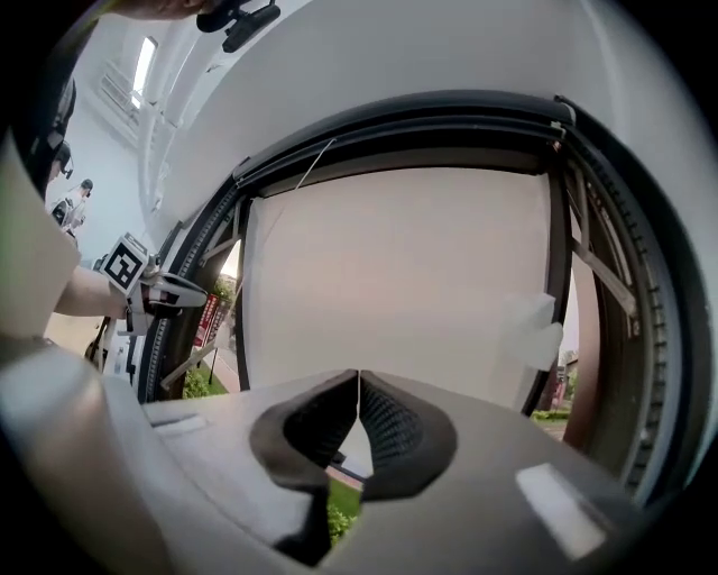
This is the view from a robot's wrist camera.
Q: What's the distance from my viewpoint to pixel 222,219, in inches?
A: 16.9 in
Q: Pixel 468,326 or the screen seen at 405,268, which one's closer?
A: Pixel 468,326
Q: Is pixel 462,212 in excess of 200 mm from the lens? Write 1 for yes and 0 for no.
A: 1
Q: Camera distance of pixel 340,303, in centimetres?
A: 36.4 cm
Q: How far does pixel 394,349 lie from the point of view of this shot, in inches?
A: 12.1 in
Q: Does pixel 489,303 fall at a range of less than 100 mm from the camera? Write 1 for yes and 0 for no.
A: 0
